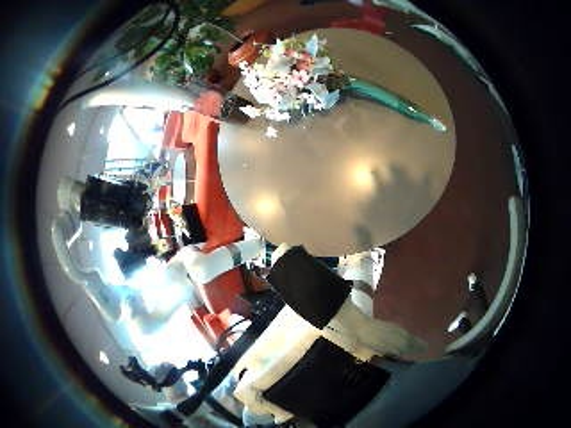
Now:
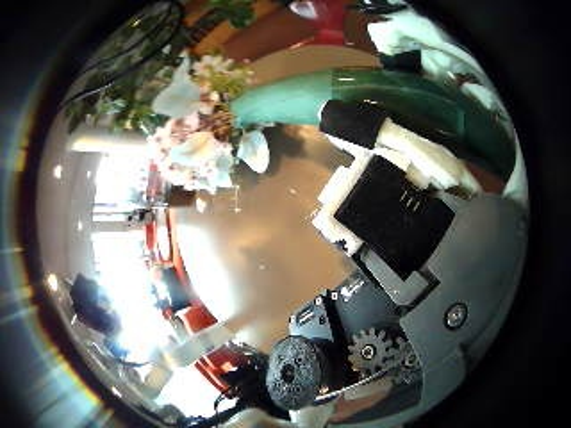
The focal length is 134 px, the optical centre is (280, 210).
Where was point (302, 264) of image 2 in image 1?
[356, 146]
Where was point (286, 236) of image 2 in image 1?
[346, 129]
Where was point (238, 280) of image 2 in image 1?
[295, 171]
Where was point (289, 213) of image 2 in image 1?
[350, 115]
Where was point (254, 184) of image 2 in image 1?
hidden
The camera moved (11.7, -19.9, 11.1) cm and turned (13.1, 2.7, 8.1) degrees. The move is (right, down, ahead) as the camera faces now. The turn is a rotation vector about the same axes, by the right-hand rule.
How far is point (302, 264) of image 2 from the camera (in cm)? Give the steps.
Same point in image 1: (356, 146)
Lens distortion: too large to triangulate
Estimated depth: about 20.9 cm
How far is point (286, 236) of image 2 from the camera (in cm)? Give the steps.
Same point in image 1: (346, 129)
Lens distortion: too large to triangulate
Estimated depth: about 22.5 cm
